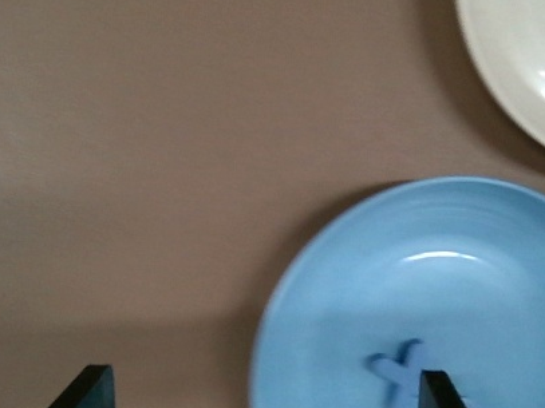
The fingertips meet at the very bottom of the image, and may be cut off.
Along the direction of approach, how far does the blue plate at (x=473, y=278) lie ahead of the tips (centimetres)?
10.5 cm
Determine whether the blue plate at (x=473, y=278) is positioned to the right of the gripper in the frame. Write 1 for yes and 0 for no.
1
